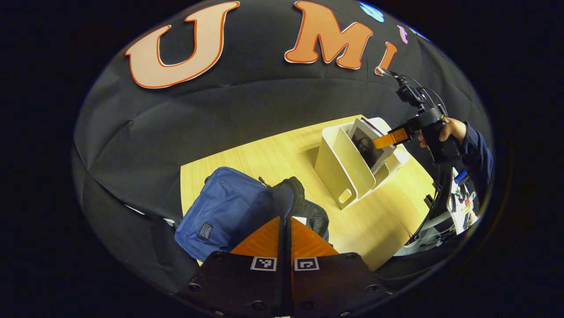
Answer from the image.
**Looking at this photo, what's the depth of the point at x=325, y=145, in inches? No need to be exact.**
17 inches

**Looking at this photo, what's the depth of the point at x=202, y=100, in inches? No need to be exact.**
14 inches

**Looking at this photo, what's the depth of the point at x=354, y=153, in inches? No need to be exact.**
16 inches

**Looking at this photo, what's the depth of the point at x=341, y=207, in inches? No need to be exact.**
17 inches

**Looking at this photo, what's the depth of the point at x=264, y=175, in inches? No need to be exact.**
21 inches

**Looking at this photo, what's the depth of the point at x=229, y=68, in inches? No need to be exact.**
12 inches

